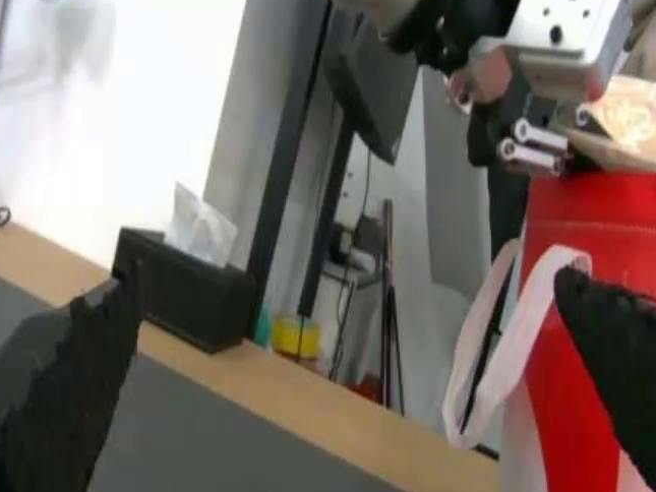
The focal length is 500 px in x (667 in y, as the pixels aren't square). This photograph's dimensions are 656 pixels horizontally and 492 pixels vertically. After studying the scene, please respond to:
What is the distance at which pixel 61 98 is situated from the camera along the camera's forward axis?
1.023 metres

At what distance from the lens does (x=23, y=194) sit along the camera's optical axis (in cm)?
103.7

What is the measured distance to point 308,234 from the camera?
5.074 feet

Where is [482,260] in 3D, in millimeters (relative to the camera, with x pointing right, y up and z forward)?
(548, -42, 1779)

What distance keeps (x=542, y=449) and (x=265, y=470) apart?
0.286m

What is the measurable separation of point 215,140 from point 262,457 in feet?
1.788

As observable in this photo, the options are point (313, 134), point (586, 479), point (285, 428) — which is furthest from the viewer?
point (313, 134)

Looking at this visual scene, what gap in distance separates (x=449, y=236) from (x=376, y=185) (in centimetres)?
123.0

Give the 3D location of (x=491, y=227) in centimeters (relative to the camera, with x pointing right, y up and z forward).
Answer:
(57.2, 4.6, 175.7)

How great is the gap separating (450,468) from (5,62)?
3.520ft

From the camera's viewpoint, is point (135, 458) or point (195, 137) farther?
point (195, 137)

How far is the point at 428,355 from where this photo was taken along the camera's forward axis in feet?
10.102

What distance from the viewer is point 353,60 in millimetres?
879

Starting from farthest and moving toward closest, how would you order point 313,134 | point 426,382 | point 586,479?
point 426,382 > point 313,134 > point 586,479

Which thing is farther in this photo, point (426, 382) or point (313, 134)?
point (426, 382)

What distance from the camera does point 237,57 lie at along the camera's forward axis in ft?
3.129

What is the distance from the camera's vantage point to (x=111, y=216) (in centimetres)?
98.6

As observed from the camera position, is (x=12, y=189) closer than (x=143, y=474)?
No

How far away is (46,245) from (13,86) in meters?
0.292

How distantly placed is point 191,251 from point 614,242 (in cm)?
65.1

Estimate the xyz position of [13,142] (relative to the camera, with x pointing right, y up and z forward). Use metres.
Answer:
(-0.668, 0.164, 1.047)

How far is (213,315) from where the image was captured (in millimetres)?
751

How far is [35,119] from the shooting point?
103.6 centimetres
